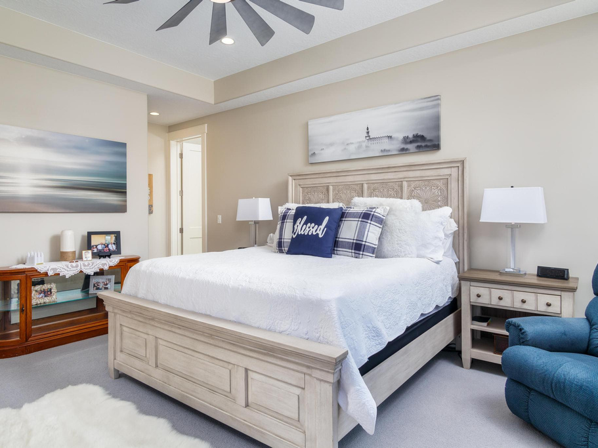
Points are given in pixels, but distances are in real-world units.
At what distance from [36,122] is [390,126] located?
334 cm

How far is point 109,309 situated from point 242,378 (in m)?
1.30

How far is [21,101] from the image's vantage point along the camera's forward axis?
3.34 meters

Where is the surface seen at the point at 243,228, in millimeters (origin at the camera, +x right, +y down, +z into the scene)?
(-716, 59, 4749)

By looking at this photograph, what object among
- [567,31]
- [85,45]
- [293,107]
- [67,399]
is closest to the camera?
[67,399]

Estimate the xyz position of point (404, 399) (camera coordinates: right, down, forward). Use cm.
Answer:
(64, 108, 224)

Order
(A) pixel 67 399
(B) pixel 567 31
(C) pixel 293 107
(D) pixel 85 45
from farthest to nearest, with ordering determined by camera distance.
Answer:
(C) pixel 293 107
(D) pixel 85 45
(B) pixel 567 31
(A) pixel 67 399

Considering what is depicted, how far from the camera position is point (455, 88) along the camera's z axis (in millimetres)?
3143

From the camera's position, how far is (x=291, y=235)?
10.1 ft

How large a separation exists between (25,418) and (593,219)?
3.80 metres

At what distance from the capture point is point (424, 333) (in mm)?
2337

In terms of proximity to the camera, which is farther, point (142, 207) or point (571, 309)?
point (142, 207)

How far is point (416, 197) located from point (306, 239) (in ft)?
3.75

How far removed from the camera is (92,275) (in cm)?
361

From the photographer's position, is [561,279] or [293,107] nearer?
[561,279]

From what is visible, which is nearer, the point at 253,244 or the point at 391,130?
the point at 391,130

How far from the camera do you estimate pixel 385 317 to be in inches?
72.9

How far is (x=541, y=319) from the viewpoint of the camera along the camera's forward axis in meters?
2.03

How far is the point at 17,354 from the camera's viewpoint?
305 centimetres

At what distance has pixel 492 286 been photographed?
8.53 feet

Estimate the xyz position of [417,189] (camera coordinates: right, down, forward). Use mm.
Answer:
(1059, -312, 3276)

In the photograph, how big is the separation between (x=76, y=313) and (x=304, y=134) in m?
2.96

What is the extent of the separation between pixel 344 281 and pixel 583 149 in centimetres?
218
